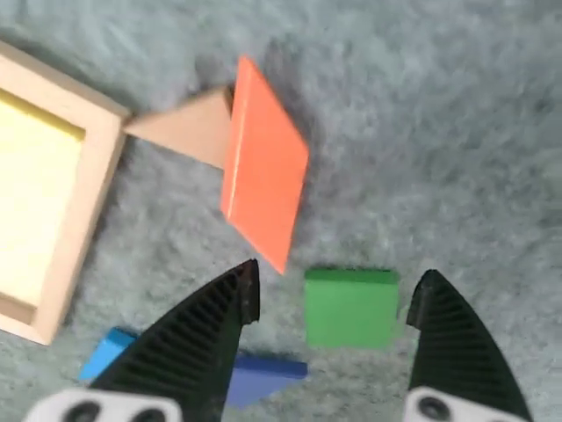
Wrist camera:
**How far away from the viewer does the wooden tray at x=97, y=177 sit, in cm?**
approx. 13.7 centimeters

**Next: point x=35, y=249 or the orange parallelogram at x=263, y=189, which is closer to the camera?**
the orange parallelogram at x=263, y=189

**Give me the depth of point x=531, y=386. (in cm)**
approx. 18.5 centimeters

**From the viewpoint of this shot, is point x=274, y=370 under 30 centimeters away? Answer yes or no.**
yes

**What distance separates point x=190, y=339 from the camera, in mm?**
approx. 93 millimeters

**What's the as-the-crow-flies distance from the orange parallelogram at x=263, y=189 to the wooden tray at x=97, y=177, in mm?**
approx. 59 millimeters

